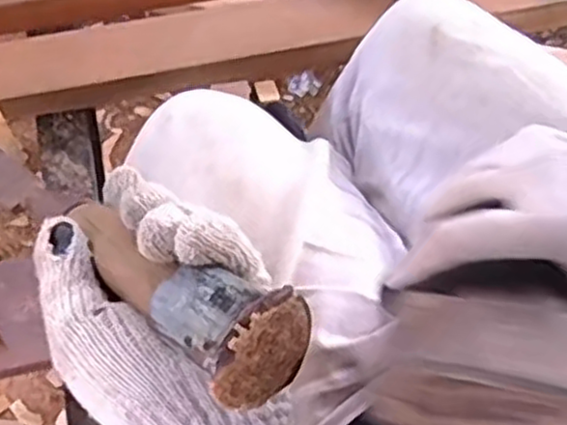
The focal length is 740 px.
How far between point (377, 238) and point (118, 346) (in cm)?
23.4

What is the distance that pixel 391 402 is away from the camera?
0.21 m

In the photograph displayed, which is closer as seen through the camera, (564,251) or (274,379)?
(564,251)

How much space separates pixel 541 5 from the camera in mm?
760

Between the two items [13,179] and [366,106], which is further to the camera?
[366,106]

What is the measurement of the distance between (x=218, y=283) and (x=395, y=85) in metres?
0.32

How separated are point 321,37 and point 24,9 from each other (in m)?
0.30

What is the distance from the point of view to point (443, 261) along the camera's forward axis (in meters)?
0.25

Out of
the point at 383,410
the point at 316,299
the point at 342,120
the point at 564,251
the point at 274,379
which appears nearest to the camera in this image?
the point at 383,410

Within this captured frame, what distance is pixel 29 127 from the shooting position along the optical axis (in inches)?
28.62

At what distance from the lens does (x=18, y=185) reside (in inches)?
17.43

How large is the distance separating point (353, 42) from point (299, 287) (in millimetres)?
375

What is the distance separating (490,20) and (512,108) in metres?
0.11

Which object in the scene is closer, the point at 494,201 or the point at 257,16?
the point at 494,201

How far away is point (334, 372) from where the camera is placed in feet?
1.30

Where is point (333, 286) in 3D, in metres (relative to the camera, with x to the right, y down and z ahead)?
(0.030, 0.043, 0.434)

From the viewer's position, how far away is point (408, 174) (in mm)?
526

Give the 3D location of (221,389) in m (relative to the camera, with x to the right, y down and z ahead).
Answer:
(-0.022, 0.064, 0.267)

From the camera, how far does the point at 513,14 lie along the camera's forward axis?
2.545ft

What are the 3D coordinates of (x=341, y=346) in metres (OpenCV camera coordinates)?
(0.032, 0.073, 0.402)

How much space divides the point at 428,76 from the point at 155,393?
337mm

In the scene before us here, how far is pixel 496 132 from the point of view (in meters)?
0.49

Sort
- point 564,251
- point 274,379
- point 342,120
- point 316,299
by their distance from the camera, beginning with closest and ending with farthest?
1. point 564,251
2. point 274,379
3. point 316,299
4. point 342,120
